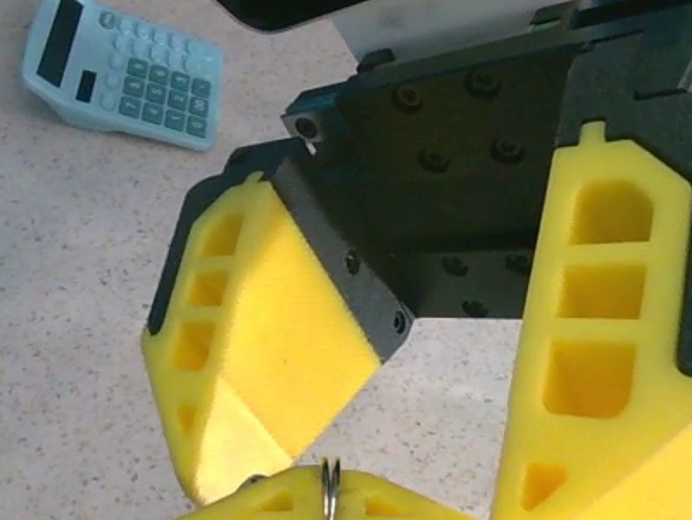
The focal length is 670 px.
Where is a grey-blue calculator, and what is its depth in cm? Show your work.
Location: (126, 64)
Opposite edges: (27, 36), (220, 116)
Apparent size = √((220 - 27)² + (116 - 36)²) = 209 px
Actual size ≈ 14.8 cm
Depth = focal length · actual size / apparent size = 670 · 14.8 / 209 = 47.4 cm
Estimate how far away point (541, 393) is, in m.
0.09
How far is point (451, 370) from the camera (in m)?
0.48
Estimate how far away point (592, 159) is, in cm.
9.6
